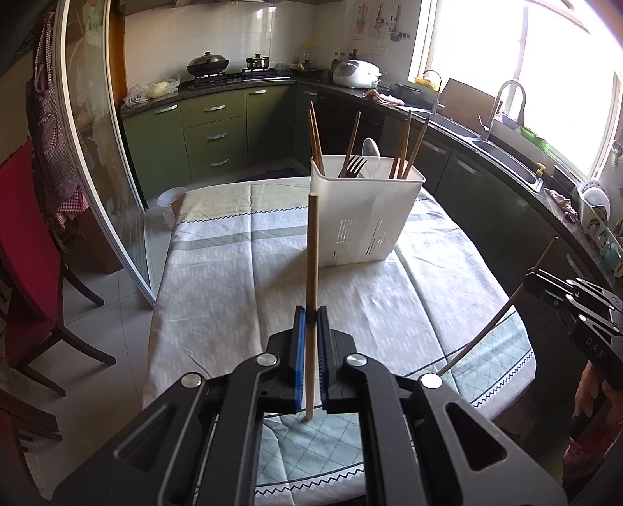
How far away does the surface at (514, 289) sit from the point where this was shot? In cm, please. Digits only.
72.7
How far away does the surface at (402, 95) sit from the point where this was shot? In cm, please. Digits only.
120.5
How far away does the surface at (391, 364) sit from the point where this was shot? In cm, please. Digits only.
26.8
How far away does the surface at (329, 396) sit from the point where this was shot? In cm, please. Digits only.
6.4
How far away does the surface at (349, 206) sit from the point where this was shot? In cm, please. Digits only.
28.0
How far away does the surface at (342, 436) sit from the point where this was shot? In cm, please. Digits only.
20.7
